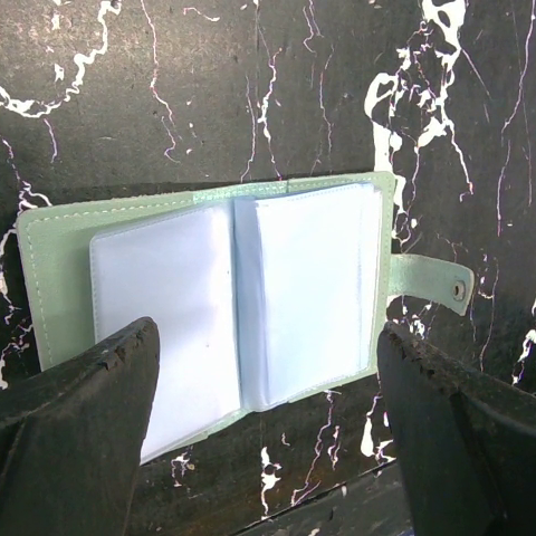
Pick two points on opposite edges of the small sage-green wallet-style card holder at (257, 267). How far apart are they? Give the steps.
True size ~ 18.0 cm
Opposite edges: (37, 342), (472, 280)
Size in pixels = sqrt((472 - 37)**2 + (342 - 280)**2) = 439 px
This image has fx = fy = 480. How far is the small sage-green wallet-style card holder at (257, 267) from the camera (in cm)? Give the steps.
Distance = focal length * true size / size in pixels = 480 * 18.0 / 439 = 19.7 cm
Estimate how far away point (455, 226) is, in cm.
26.1
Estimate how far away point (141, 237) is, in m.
0.16
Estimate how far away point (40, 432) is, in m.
0.07
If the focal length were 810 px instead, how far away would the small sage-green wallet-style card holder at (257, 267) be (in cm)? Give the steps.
Distance = focal length * true size / size in pixels = 810 * 18.0 / 439 = 33.2 cm
